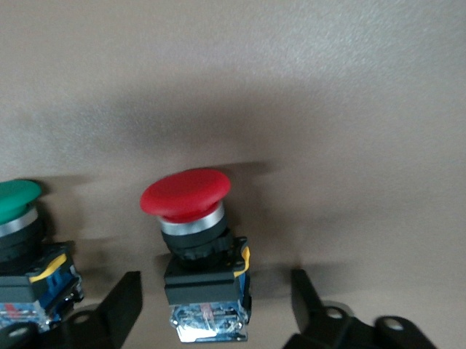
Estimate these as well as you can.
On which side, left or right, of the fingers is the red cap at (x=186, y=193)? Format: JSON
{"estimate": "left"}
